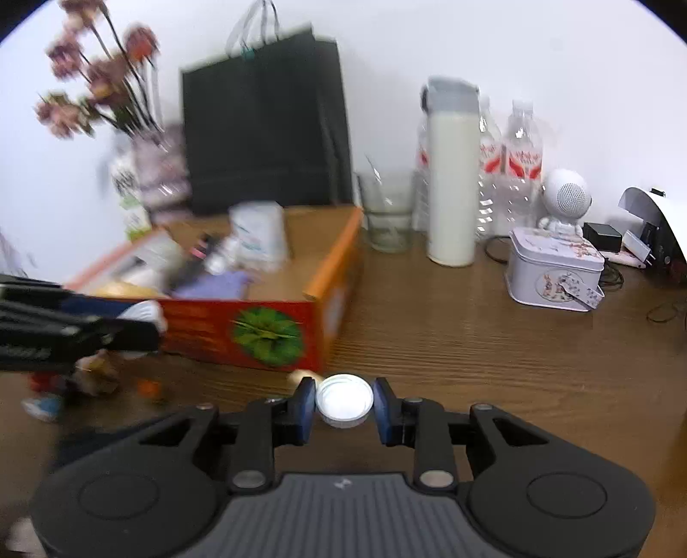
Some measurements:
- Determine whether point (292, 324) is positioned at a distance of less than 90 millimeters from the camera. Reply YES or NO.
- NO
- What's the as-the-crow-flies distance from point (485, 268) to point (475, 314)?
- 112 millimeters
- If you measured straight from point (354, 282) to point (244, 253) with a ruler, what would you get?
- 160 millimeters
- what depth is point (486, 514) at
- 44 millimeters
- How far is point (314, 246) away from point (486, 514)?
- 410 millimeters
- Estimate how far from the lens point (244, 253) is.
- 405 millimeters
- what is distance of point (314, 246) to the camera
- 430 millimeters
